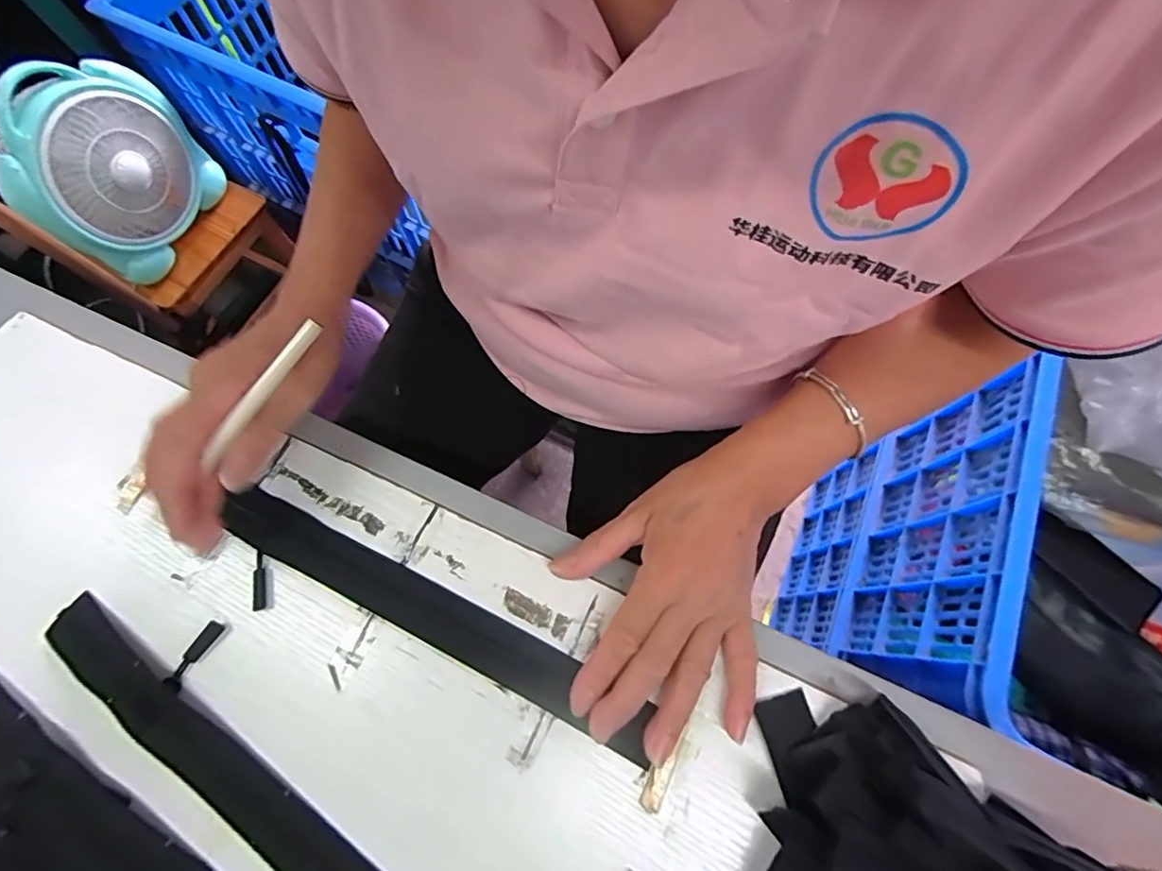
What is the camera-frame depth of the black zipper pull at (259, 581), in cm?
33.9
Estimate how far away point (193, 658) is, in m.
0.320
